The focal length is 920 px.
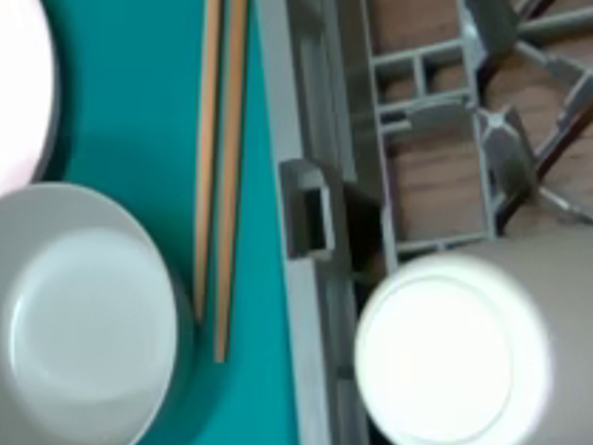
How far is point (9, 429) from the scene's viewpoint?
14.83 inches

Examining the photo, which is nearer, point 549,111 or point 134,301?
point 549,111

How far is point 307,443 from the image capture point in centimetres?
25.8

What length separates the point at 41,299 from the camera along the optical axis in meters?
0.400

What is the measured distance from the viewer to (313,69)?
11.80 inches

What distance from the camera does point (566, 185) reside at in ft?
1.135

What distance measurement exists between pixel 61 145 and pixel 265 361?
0.139 metres

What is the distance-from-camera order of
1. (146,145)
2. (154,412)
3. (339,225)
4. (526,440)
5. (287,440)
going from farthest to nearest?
(146,145), (287,440), (154,412), (339,225), (526,440)

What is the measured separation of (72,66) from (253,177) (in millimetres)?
106

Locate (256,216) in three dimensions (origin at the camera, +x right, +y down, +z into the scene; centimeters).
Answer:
(-1.7, -0.2, 38.0)

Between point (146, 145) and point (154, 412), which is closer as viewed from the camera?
point (154, 412)

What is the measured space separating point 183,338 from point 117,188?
0.087 m

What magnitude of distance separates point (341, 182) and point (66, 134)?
16.3cm

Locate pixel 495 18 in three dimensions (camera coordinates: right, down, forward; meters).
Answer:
(0.062, -0.066, 0.323)

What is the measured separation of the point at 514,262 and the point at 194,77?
19.3cm

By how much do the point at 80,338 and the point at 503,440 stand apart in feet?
0.697

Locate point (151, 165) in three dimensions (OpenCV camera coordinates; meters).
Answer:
(-0.063, -0.024, 0.398)

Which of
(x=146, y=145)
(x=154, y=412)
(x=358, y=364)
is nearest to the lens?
(x=358, y=364)

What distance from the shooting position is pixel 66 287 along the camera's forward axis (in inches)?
15.61

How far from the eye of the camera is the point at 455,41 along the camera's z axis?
1.148ft

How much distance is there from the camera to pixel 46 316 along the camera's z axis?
1.306ft

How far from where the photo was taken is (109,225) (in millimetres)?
374

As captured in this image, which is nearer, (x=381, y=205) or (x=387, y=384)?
(x=387, y=384)
